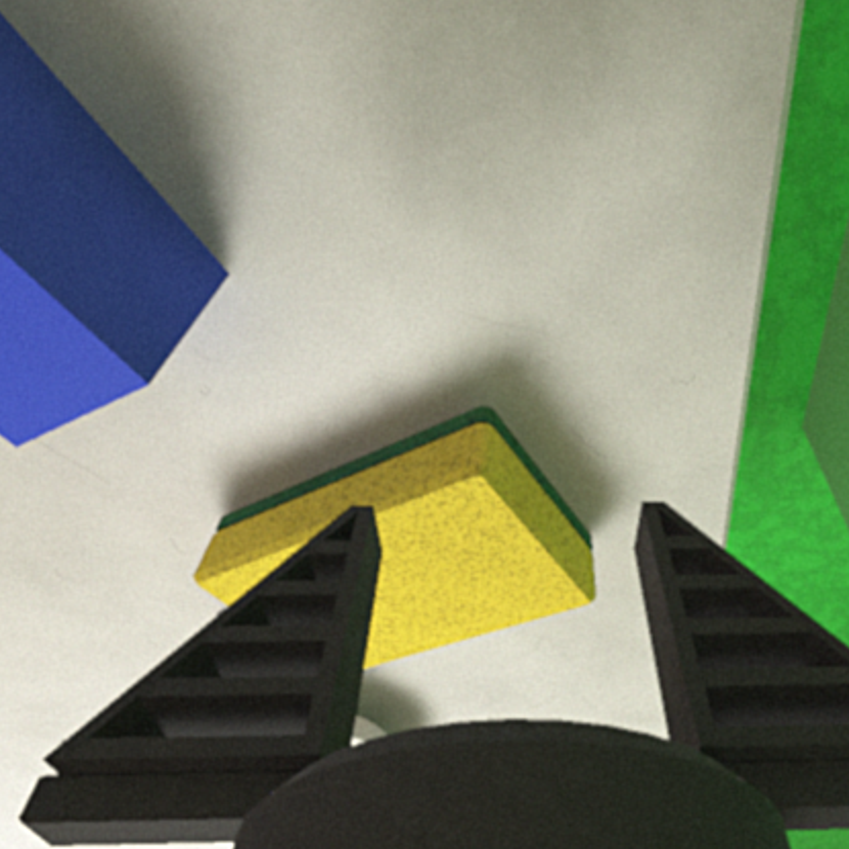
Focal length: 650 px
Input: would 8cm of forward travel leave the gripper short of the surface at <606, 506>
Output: Nope
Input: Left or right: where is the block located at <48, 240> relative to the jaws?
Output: left
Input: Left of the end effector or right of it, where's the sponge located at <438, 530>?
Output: left
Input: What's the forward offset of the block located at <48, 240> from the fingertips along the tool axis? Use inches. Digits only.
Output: 0.8
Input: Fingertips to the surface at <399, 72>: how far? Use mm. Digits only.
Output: 89
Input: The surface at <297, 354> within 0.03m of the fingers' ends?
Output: Nope
